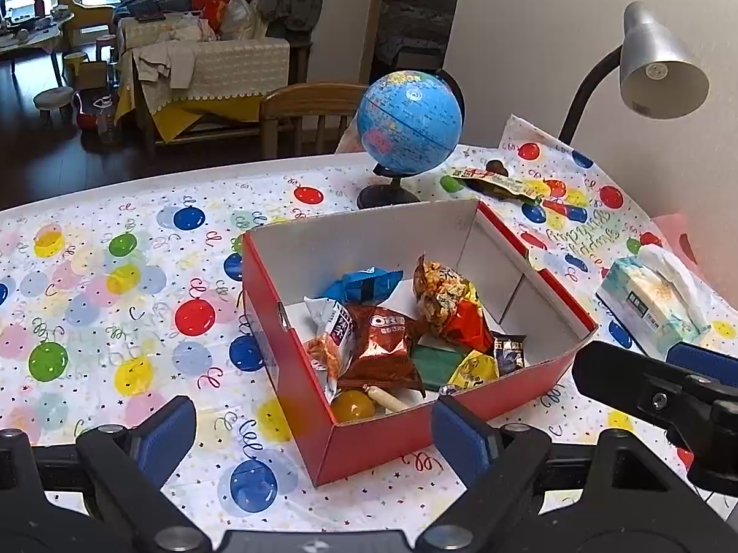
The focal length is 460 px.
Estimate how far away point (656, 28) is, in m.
0.42
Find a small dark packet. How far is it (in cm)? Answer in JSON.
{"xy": [388, 337], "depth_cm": 41.0}
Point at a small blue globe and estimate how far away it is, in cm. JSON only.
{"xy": [409, 118], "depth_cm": 52.0}
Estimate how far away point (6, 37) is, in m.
2.56
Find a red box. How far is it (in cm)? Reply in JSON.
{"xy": [293, 259], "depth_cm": 46.4}
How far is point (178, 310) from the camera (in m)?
0.49
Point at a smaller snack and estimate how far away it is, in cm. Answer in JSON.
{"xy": [365, 287], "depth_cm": 45.6}
